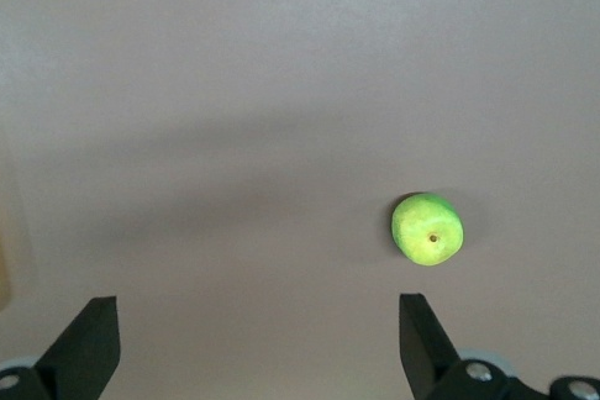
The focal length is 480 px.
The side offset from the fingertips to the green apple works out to 16.8 cm to the right.
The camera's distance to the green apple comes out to 53.9 cm.
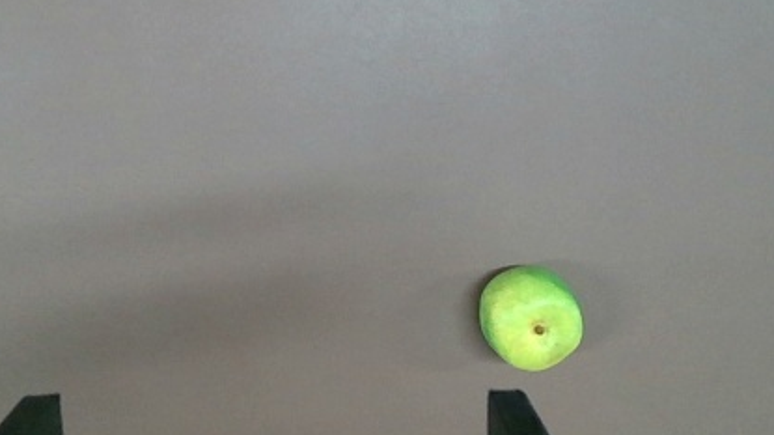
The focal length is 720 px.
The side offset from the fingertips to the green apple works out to 17.9 cm to the right.
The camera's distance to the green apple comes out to 56.6 cm.
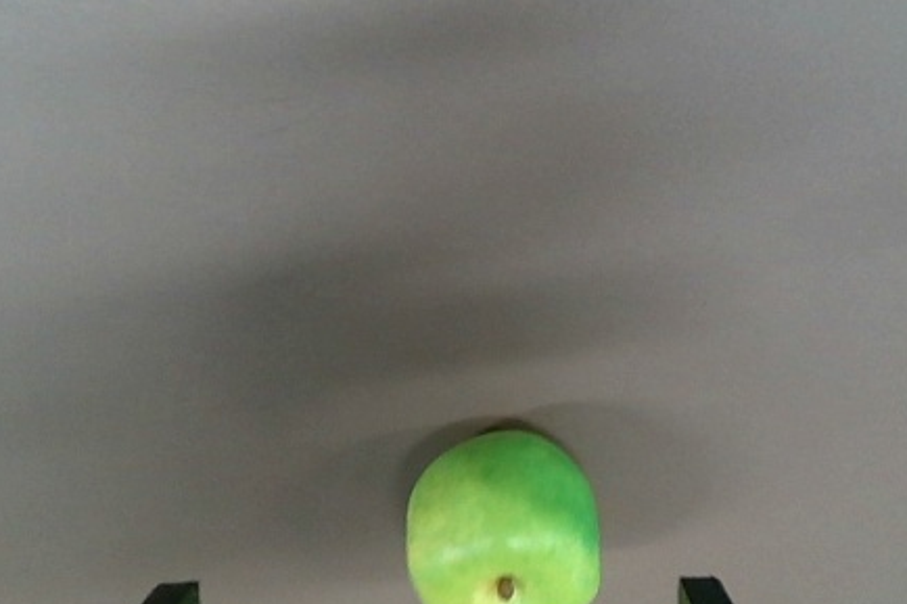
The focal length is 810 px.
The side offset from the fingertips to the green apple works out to 1.4 cm to the right.
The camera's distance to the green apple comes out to 29.7 cm.
